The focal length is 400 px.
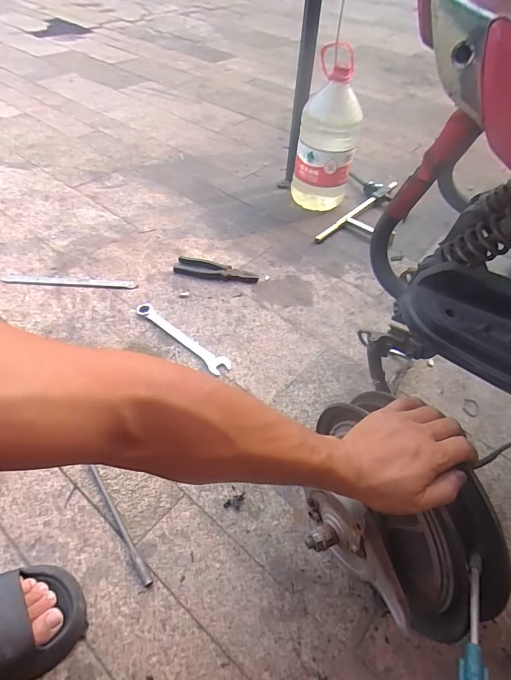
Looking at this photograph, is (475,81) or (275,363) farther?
(275,363)

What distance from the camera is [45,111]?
1412 millimetres

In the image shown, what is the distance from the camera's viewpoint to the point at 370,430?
1.275ft

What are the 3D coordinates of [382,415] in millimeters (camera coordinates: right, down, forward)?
(125, 74, 397)

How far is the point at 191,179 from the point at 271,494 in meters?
0.997

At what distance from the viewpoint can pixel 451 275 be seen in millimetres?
438

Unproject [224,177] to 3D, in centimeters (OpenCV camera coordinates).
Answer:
(-9.6, -51.3, 126.8)

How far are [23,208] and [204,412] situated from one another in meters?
1.040

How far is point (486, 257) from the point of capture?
0.439 meters

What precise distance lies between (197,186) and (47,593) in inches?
42.13

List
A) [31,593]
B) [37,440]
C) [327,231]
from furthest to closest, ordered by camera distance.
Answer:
[327,231], [31,593], [37,440]

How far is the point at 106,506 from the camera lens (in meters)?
0.587

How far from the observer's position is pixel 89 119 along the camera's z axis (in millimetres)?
1427

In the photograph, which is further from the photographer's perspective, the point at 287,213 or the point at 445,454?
the point at 287,213

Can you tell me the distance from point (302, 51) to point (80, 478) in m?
1.111

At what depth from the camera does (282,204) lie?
1171 mm

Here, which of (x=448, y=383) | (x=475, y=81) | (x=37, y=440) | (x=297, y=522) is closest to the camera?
(x=37, y=440)

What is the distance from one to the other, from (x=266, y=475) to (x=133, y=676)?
13.73 inches

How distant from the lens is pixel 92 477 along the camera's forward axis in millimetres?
610

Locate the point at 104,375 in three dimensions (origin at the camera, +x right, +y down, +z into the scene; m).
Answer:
(-0.090, 0.021, 0.240)

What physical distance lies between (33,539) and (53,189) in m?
0.924

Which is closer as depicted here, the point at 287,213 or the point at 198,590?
the point at 198,590

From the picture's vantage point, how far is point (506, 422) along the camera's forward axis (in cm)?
72.6
